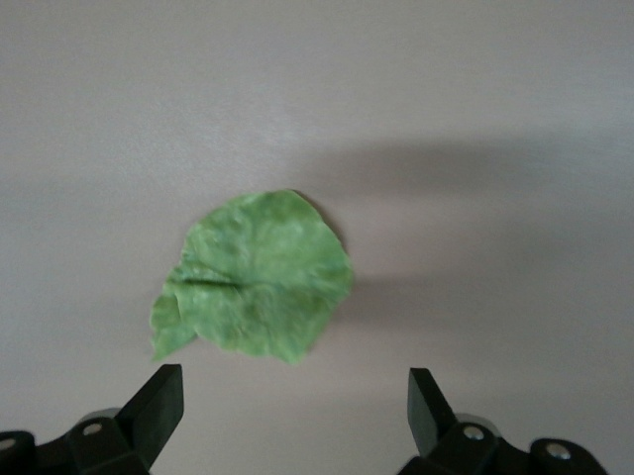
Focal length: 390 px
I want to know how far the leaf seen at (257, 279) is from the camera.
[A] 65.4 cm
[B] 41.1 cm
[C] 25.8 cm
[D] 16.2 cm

C

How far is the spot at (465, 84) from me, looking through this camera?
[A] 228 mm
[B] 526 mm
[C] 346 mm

A

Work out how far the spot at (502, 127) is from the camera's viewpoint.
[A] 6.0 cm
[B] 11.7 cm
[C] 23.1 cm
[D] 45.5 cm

C

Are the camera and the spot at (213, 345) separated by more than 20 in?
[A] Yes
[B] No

B

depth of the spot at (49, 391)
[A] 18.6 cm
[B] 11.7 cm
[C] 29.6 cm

C

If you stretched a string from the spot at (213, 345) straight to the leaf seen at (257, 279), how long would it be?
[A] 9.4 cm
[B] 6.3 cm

B

